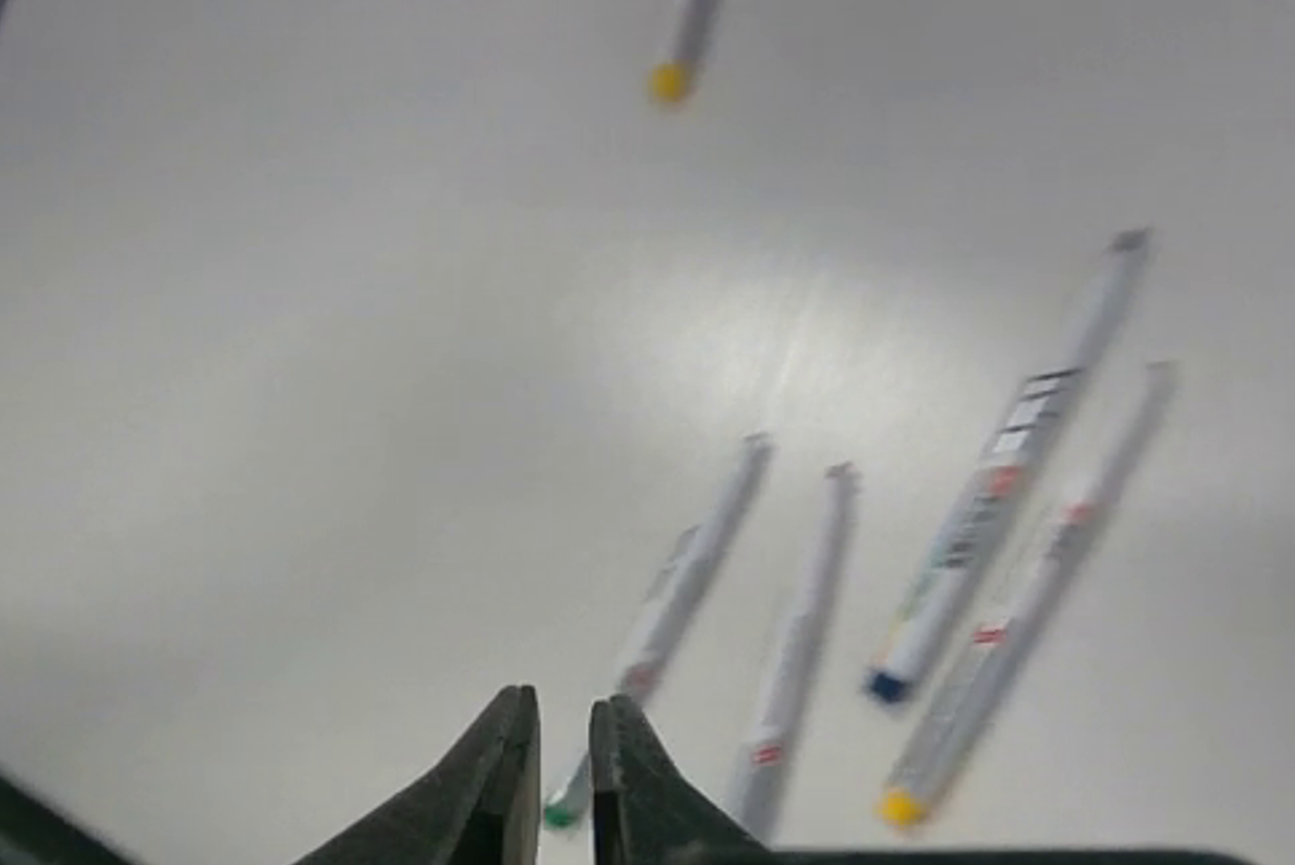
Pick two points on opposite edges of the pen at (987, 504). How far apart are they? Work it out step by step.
True size ≈ 13.5 cm
Endpoints: (882, 700), (1135, 232)
Size in the image = √((1135 − 882)² + (700 − 232)²) = 532 px
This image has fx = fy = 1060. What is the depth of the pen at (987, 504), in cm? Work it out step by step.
Distance from the camera = focal length × true size ÷ size in the image = 1060 × 13.5 ÷ 532 = 26.9 cm
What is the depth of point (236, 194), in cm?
45.0
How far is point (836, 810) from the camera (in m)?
0.278
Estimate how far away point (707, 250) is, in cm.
32.8
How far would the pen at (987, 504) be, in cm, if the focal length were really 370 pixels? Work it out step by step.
Distance from the camera = focal length × true size ÷ size in the image = 370 × 13.5 ÷ 532 = 9.4 cm
